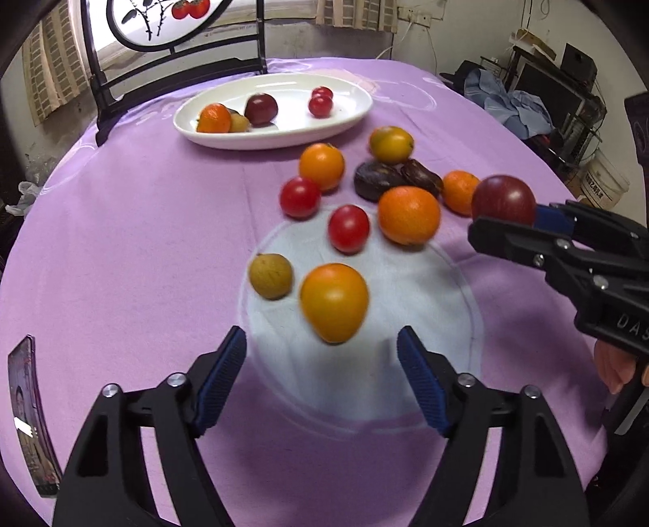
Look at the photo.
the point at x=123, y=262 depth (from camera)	15.6 centimeters
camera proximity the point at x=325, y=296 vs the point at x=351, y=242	the point at x=325, y=296
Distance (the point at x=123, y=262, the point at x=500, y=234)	25.1 centimeters
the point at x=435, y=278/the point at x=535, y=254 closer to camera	the point at x=535, y=254
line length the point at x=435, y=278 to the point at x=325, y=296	8.9 centimeters
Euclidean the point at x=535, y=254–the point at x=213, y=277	18.0 centimeters
